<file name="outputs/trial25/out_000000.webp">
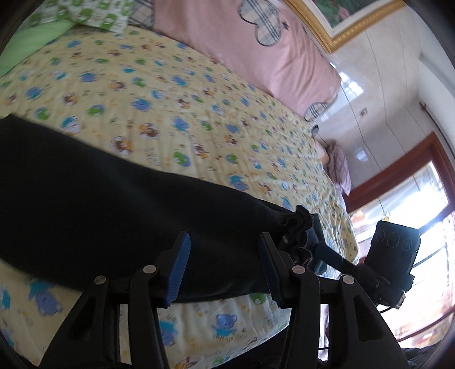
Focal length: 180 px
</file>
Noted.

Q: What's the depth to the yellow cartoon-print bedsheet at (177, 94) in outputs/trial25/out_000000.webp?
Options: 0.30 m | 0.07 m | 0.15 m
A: 0.30 m
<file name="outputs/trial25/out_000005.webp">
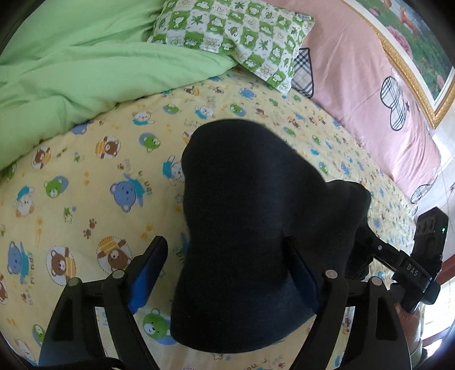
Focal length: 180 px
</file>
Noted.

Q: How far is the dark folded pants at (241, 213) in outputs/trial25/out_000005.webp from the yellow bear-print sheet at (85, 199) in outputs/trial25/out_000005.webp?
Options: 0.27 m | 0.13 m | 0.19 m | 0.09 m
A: 0.13 m
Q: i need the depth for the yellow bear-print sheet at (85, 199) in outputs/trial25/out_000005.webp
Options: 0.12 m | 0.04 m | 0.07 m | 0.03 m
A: 0.12 m
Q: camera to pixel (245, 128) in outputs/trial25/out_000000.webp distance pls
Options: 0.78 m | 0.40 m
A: 0.40 m
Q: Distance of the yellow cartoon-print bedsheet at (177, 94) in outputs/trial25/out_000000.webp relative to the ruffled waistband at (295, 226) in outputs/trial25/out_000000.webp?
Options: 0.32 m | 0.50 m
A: 0.32 m
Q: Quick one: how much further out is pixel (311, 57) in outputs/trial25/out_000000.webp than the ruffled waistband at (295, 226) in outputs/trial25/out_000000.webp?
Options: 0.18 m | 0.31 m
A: 0.31 m
